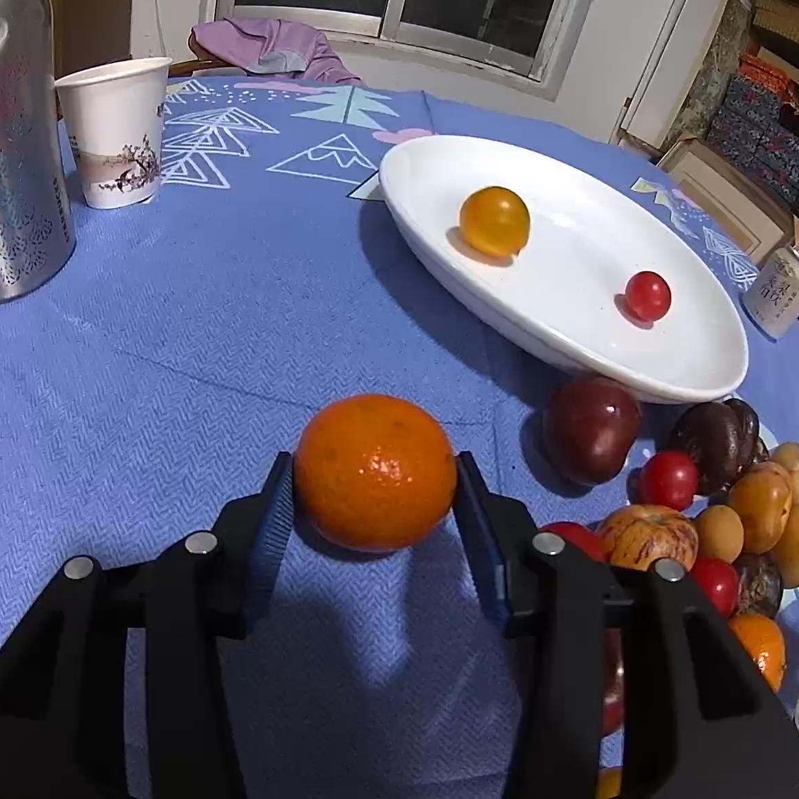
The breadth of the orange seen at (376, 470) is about 4 cm.
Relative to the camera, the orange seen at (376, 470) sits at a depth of 10 cm.
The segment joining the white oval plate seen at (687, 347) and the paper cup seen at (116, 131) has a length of 36 cm.
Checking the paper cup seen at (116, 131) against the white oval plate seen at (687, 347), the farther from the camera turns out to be the white oval plate.
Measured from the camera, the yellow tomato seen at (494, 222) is 20 cm away.
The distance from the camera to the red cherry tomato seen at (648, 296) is 20 cm.
